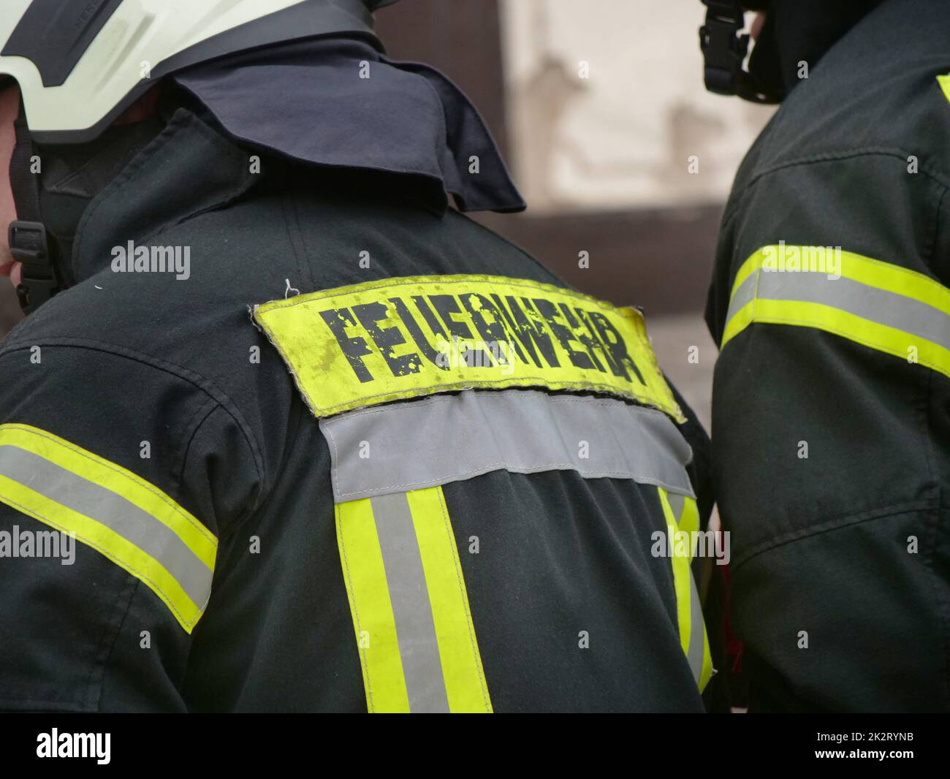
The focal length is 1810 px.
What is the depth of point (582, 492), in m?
1.38
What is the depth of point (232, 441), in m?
1.24
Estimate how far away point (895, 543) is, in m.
1.41
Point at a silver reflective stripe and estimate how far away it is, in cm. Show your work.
Pixel: (503, 441)
Endpoints: (329, 443), (682, 438)
Size in the image = sqrt((682 - 329)^2 + (443 - 438)^2) = 353 px
True size ≈ 26.3 cm
Distance = focal length * true size / size in the image = 1810 * 26.3 / 353 = 134.9 cm
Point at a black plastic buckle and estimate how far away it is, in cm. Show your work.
Pixel: (33, 264)
Endpoints: (27, 221), (39, 306)
Size in the image = sqrt((39 - 27)^2 + (306 - 221)^2) = 86 px
True size ≈ 6.9 cm
Distance = focal length * true size / size in the image = 1810 * 6.9 / 86 = 145.2 cm
